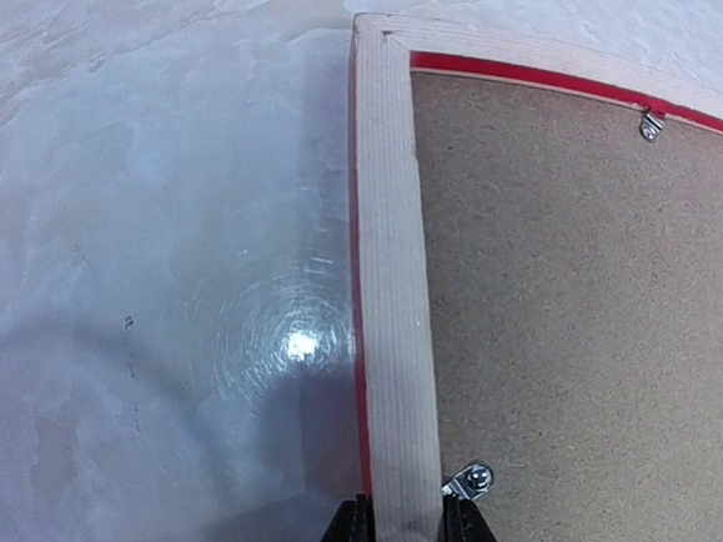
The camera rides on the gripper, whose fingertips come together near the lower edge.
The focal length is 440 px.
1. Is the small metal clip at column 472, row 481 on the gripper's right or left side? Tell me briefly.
Should be right.
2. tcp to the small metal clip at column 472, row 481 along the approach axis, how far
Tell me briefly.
Still 11 mm.
